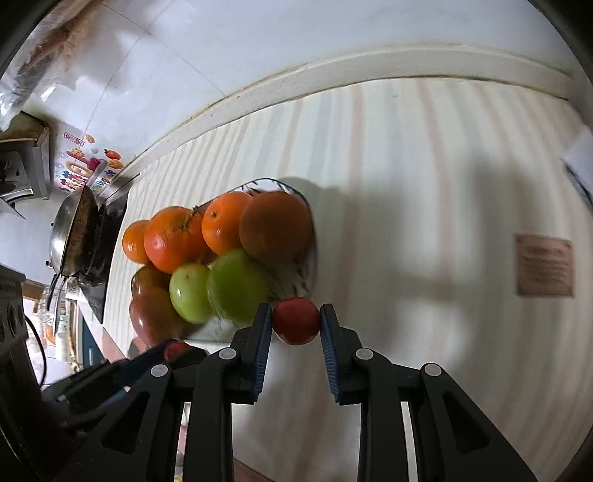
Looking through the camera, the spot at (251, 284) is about 0.168 m away.
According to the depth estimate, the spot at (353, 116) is 0.219 m from the camera.
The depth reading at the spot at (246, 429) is 0.183 m.
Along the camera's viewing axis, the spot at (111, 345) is 0.399 m out.
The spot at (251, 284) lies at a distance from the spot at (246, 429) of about 0.162 m.
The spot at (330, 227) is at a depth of 0.200 m.
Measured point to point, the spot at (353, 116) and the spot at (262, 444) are 0.364 m apart.
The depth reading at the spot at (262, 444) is 0.169 m.
